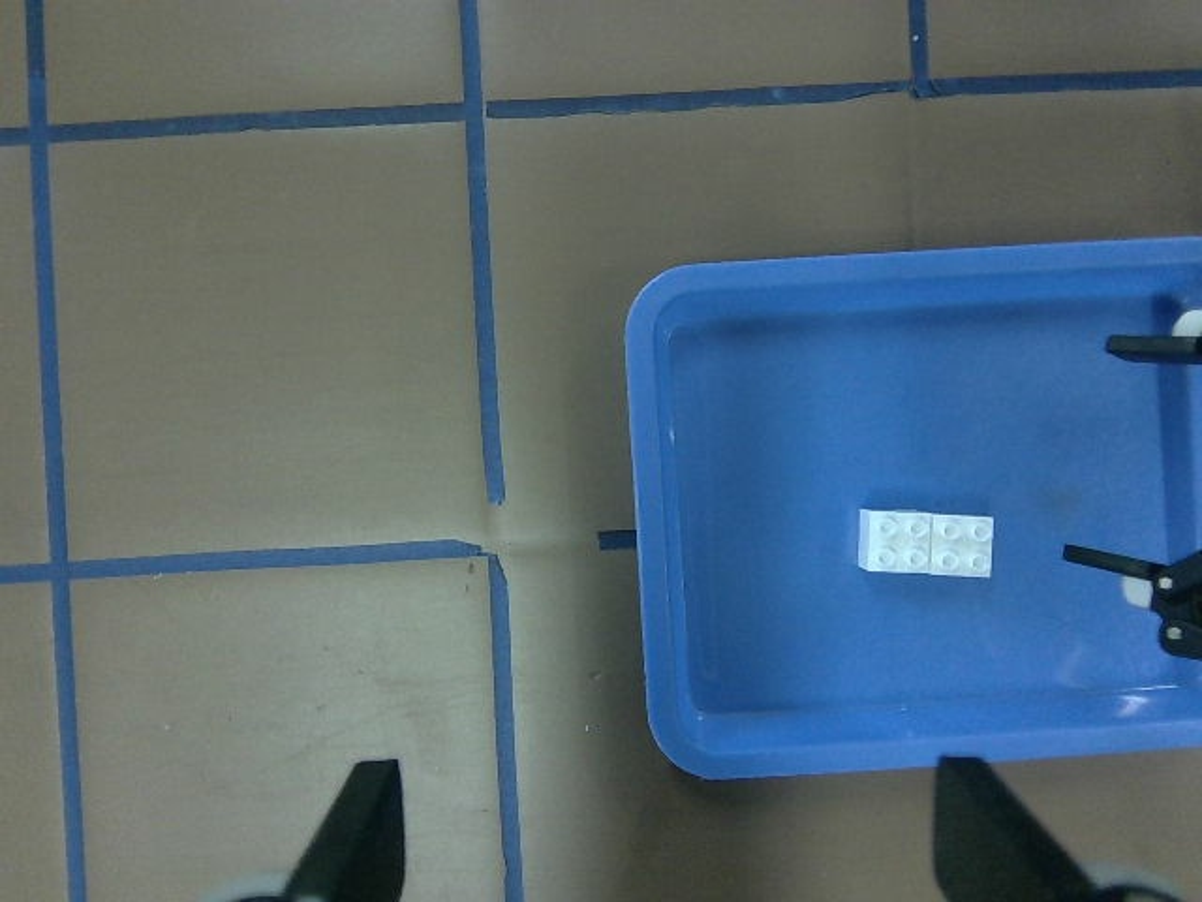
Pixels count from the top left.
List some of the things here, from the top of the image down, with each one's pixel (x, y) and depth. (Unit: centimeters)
blue plastic tray: [772, 403]; 47.8 cm
white toy brick: [889, 542]; 45.9 cm
white toy brick: [960, 545]; 46.0 cm

